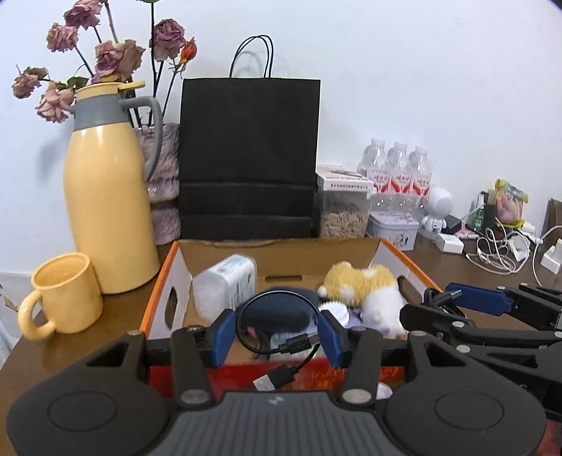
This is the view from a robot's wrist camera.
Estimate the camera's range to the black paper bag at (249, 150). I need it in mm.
approximately 486 mm
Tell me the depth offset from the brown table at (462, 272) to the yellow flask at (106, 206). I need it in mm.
approximately -156 mm
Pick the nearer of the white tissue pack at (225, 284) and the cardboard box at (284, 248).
the white tissue pack
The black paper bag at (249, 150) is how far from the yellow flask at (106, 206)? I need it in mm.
approximately 266 mm
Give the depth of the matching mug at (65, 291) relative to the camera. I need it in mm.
approximately 254 mm
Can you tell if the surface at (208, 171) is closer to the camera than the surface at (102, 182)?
no
